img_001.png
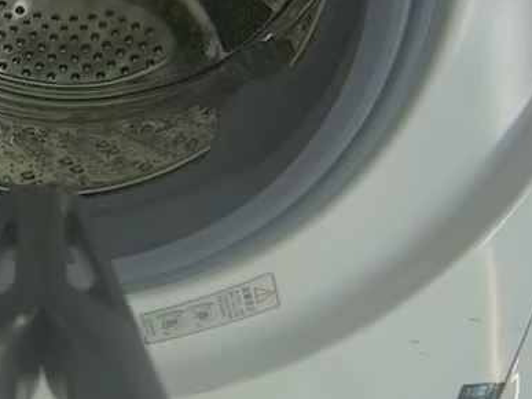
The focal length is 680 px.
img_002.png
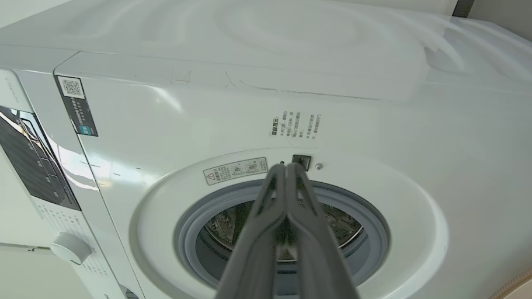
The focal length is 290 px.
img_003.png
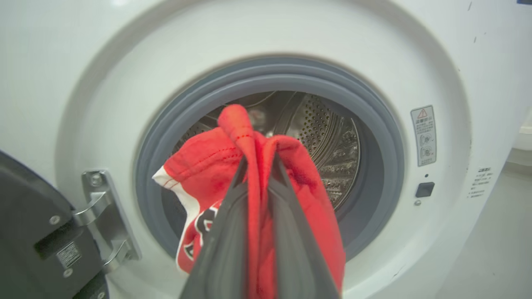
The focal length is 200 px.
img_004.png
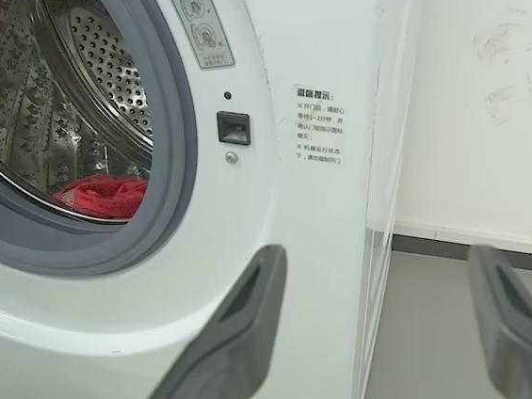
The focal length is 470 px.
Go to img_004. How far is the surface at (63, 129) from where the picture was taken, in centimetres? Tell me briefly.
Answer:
It's about 81 centimetres away.
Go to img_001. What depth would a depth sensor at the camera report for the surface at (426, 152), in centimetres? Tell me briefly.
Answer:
Roughly 36 centimetres from the viewpoint.
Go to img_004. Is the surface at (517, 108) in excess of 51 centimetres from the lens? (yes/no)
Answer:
yes
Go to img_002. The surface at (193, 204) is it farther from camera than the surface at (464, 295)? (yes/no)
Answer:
no
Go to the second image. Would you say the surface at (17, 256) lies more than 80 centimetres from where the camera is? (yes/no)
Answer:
yes
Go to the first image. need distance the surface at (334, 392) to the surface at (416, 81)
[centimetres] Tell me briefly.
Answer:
That's roughly 19 centimetres.
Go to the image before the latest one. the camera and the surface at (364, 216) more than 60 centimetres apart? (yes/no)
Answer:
no
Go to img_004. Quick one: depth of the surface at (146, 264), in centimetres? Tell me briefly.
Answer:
Its depth is about 44 centimetres.
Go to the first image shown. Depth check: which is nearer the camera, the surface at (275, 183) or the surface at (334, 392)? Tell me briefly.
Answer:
That would be the surface at (275, 183).
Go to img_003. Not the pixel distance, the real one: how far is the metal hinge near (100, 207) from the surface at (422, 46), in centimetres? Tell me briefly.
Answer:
About 38 centimetres.
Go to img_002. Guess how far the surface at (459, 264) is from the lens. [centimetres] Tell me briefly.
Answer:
Close to 43 centimetres.
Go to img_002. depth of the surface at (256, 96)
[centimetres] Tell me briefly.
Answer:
The camera is 27 centimetres from the surface at (256, 96).
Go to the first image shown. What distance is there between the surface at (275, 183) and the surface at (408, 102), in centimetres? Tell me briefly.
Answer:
Estimated: 7 centimetres.
